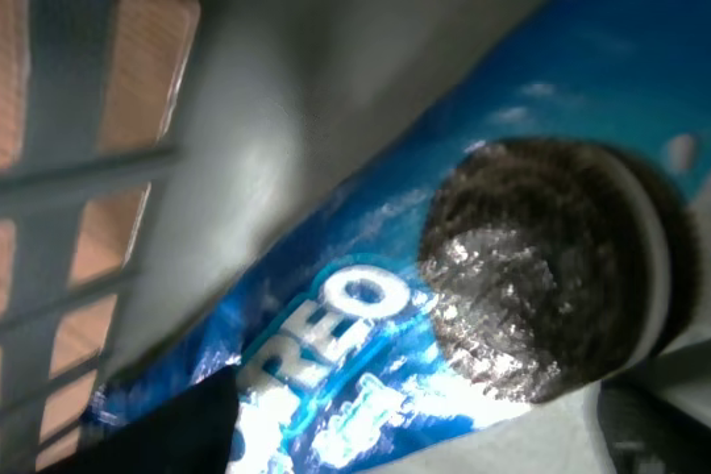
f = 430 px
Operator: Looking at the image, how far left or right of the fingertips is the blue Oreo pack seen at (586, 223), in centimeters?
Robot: right: 2.3
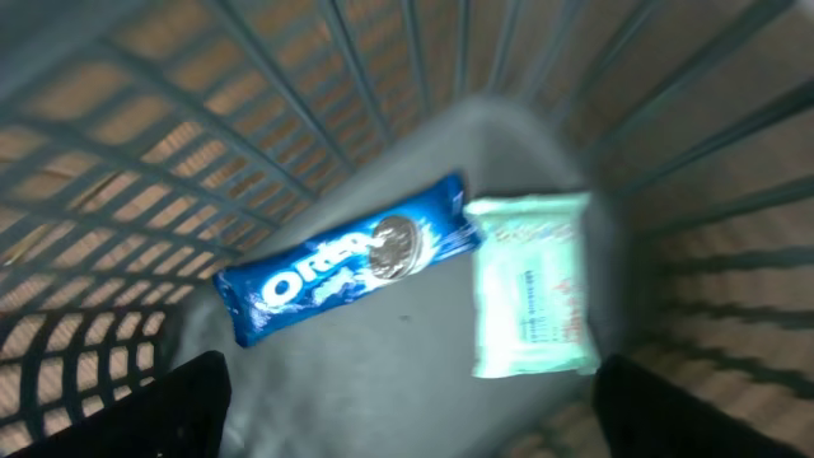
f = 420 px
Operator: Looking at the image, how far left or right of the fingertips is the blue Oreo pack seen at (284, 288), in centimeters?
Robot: left: 9.4
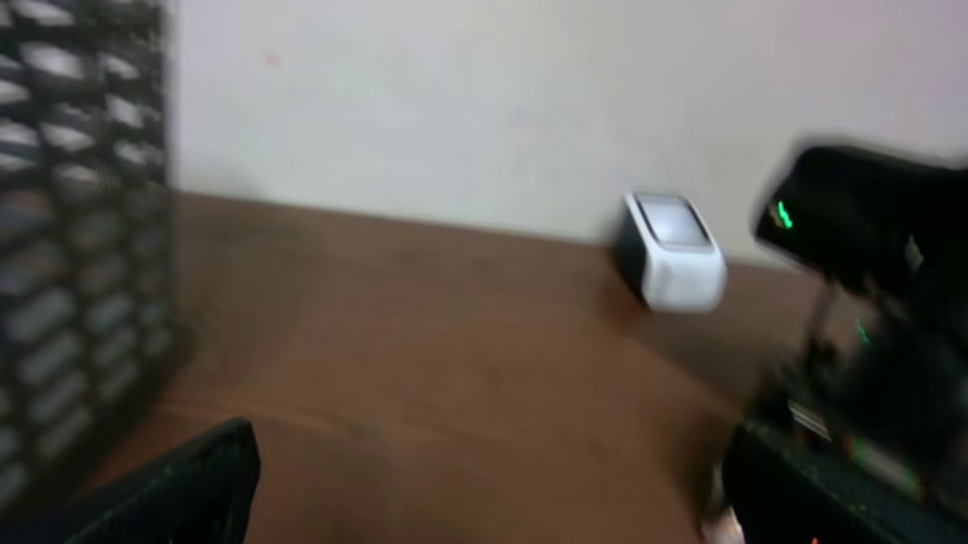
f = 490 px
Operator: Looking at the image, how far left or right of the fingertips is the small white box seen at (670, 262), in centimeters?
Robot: right: 18.4
